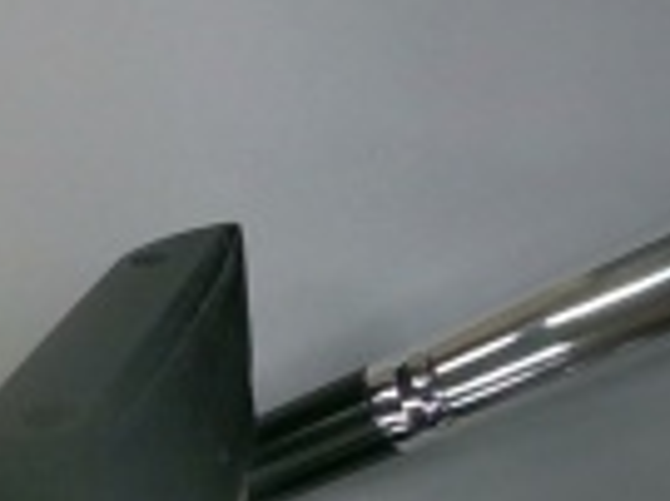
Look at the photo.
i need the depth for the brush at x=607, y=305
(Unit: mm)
128

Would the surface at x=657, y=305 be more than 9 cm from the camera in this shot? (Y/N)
Y.

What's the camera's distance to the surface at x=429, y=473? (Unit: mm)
146

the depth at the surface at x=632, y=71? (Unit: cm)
13.1

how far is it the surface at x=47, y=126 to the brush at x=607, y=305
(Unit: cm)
8.7

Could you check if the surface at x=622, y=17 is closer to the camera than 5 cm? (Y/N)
N.

